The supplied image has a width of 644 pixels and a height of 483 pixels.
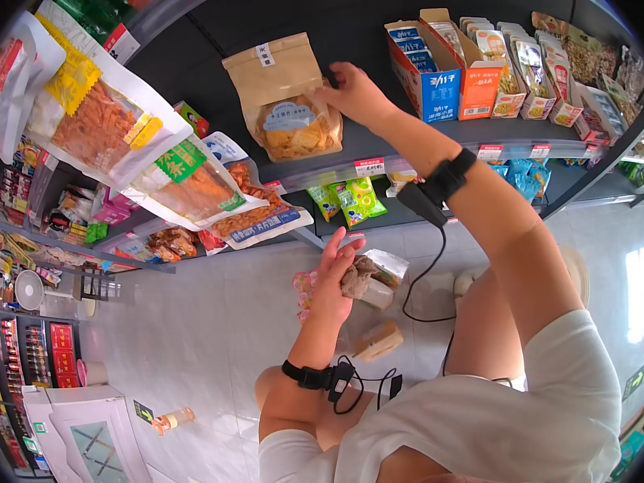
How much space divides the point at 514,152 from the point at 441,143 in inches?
9.22

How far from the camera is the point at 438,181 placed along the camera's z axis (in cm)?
25.5

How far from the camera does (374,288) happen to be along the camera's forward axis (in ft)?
2.12

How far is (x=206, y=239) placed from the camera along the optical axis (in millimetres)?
925

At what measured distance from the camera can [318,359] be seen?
1.175 feet

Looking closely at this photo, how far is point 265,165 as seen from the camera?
0.48 metres

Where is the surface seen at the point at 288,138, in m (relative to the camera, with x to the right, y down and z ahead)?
(-0.056, -0.172, 0.386)

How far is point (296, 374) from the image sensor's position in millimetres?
347

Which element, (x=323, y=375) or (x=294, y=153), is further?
(x=294, y=153)

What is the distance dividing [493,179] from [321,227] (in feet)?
2.19

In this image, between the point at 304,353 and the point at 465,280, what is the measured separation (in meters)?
0.63

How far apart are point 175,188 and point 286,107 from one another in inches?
8.15

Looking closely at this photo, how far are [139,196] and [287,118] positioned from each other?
0.845 feet

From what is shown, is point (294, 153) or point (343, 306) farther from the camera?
point (294, 153)

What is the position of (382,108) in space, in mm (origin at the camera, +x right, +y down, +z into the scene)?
(74, -164, 265)

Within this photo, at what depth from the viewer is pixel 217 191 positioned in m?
0.32

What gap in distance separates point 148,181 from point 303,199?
1.956 ft

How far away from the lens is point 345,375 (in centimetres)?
35.6

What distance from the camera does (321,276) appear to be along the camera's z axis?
1.263 feet

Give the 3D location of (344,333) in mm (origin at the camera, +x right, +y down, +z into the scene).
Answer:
(83, 339, 866)
